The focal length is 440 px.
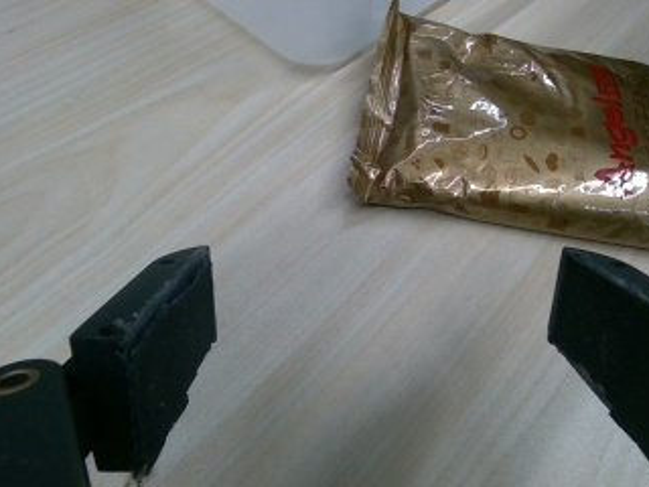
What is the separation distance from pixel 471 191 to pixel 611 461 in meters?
0.091

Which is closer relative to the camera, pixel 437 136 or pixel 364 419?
pixel 364 419

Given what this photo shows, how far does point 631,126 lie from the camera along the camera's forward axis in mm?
157

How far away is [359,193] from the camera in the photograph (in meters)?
0.158

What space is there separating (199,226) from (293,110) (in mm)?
65

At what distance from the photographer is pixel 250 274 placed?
0.148 metres

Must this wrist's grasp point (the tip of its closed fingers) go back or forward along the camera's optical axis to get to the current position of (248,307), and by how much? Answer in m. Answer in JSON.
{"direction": "forward", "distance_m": 0.030}

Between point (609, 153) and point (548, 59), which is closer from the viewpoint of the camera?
point (609, 153)

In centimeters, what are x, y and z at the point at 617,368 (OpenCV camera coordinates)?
(5.2, 2.2, 7.6)

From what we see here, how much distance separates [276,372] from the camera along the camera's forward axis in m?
0.132

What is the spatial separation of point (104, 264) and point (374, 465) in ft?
0.350

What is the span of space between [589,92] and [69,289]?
0.655 ft

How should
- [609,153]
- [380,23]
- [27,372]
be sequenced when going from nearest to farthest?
[27,372]
[609,153]
[380,23]

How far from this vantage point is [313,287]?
5.76 inches

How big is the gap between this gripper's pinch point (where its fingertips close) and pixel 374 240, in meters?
0.043

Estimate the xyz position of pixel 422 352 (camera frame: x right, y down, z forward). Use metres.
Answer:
(0.031, 0.034, 0.135)

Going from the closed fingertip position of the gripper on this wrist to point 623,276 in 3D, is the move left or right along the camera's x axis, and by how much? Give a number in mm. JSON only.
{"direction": "right", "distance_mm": 39}

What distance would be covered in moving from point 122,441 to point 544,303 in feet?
0.424

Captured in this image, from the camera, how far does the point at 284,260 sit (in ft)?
0.496

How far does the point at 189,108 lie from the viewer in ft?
0.611

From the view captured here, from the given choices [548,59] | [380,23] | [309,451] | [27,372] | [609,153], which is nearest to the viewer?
[27,372]

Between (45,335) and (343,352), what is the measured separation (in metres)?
0.091

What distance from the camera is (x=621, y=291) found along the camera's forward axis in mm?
74

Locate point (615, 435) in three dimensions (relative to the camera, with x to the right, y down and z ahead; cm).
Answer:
(8.5, 5.6, 12.3)

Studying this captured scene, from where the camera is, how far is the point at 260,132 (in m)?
0.180

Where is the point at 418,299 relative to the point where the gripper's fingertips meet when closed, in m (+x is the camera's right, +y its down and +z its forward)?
(0.016, 0.011, 0.031)
